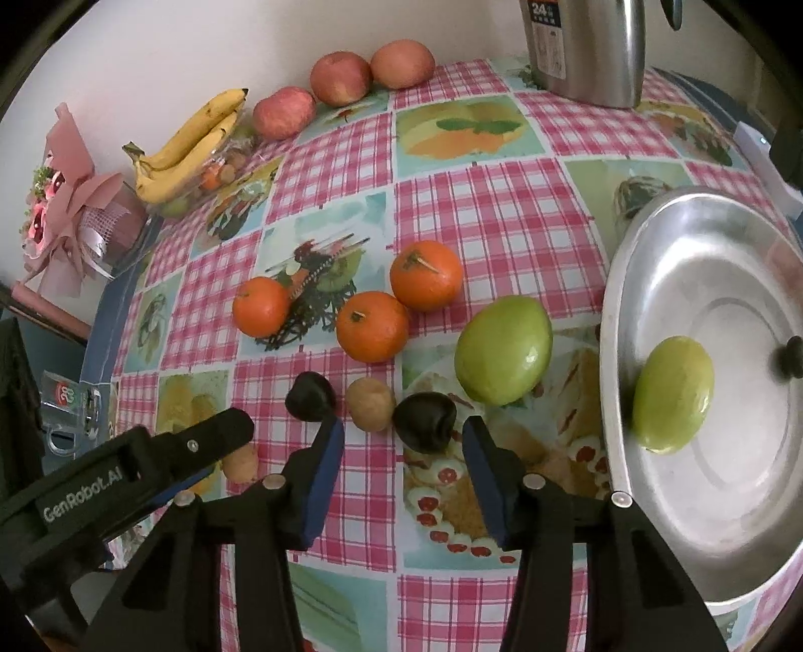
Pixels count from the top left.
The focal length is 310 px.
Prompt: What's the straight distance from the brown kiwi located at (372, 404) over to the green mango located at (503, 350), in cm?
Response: 6.2 cm.

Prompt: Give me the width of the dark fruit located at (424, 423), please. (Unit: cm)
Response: 2.8 cm.

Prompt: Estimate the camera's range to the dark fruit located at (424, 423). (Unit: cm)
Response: 12.7 cm.

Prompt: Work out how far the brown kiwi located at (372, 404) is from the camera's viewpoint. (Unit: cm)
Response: 13.6 cm.

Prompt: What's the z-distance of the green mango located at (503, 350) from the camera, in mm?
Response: 113 mm.

